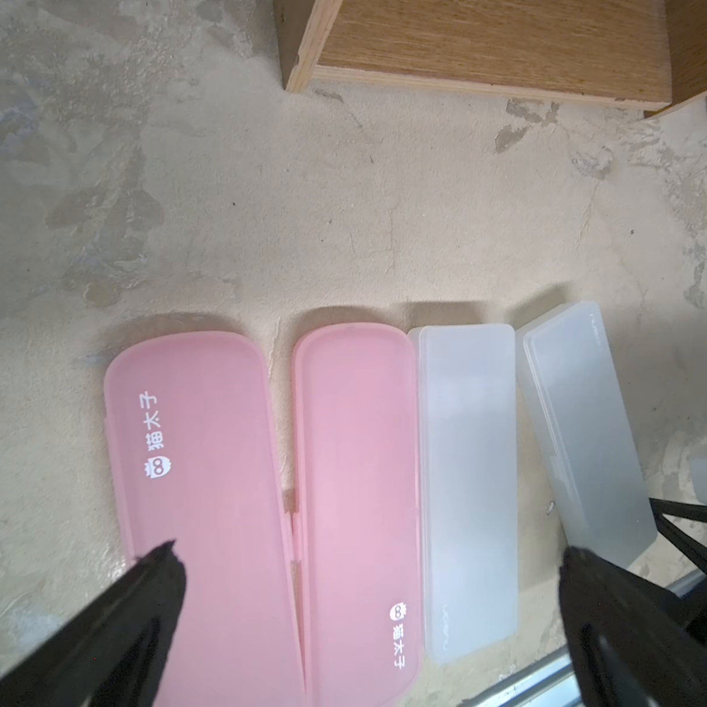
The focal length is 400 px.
Please estimate how far the pink case near 355,362 lies ahead of the gripper tips along its pointing axis. In centimeters, please. Just the number. 13.6
What lateral offset separates the pink case near 355,362 from the gripper's fingertips in centimeters? Just the number. Use signs: + is right. -1.3
